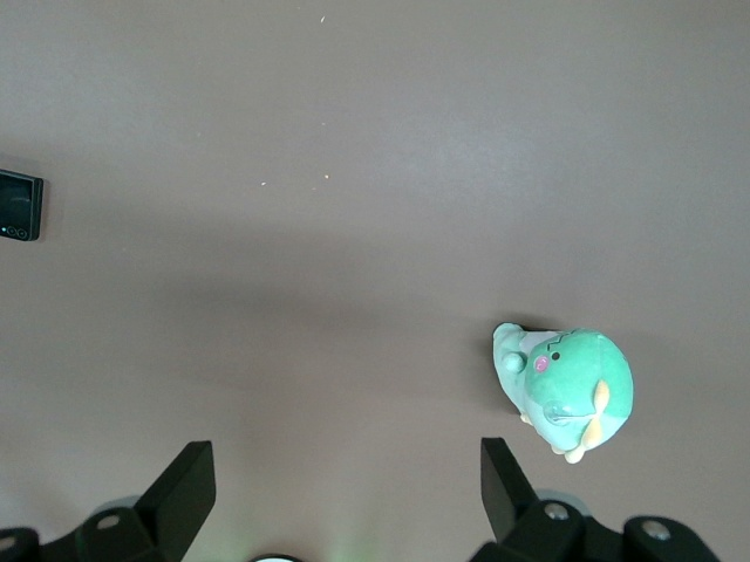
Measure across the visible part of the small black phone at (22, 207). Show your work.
Real size ≈ 8.4 cm
Endpoints: (22, 173), (22, 240)
Apparent size = 240 - 173 = 67 px
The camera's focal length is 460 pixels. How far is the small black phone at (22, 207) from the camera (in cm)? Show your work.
Depth = focal length * real size / apparent size = 460 * 8.4 / 67 = 57.7 cm
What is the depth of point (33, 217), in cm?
57.3
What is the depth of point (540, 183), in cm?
55.3
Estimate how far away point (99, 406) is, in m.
0.638
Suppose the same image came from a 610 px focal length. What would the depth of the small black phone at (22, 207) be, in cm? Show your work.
Depth = focal length * real size / apparent size = 610 * 8.4 / 67 = 76.5 cm
